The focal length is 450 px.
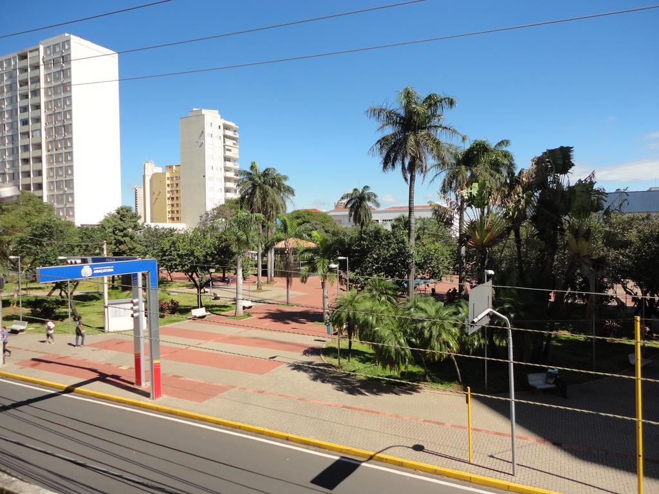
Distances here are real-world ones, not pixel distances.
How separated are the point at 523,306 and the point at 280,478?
34.0 ft

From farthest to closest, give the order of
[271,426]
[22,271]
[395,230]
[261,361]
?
[22,271], [395,230], [261,361], [271,426]

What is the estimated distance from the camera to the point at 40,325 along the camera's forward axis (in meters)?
28.0

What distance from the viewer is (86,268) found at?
528 inches

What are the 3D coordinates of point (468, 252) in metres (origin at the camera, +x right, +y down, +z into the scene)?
(7.44, 0.29, 23.80)

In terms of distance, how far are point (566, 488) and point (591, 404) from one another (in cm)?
634

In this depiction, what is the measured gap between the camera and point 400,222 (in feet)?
146

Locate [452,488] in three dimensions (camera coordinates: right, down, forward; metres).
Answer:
(2.63, 5.19, 9.57)

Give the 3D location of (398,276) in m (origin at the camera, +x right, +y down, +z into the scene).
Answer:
(3.81, 1.63, 24.78)

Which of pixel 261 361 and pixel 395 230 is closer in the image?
pixel 261 361

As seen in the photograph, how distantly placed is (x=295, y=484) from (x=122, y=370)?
12.0m

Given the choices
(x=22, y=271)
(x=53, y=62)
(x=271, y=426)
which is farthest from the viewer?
(x=53, y=62)

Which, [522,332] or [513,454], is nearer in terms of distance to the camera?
[513,454]

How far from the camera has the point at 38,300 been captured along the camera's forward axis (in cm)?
3334

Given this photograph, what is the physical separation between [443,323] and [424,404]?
8.94ft

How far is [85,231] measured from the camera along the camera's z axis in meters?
40.1

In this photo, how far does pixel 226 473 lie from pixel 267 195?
119 feet

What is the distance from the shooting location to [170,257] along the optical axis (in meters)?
29.1

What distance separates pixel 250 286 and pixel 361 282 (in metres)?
26.7

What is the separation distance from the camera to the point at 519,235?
18531mm

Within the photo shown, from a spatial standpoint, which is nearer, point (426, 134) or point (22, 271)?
point (426, 134)

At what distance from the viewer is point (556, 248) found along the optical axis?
1739 centimetres

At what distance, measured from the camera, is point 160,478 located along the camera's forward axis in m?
9.53
